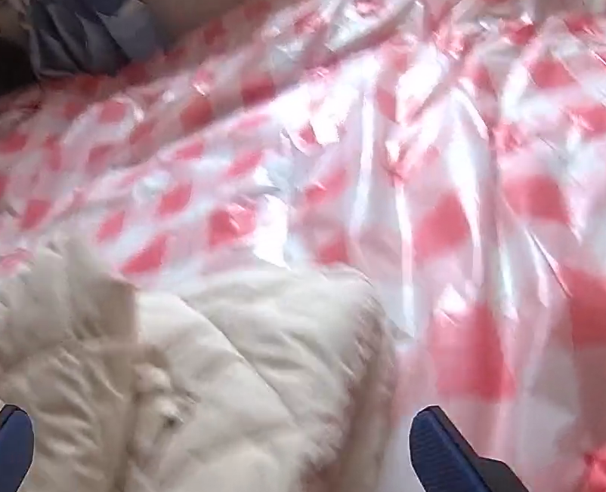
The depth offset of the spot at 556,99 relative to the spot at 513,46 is -10.2 cm.
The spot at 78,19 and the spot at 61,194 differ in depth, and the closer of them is the spot at 61,194.
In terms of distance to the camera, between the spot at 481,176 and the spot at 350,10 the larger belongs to the spot at 350,10.
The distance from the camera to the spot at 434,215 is 35.2 cm.
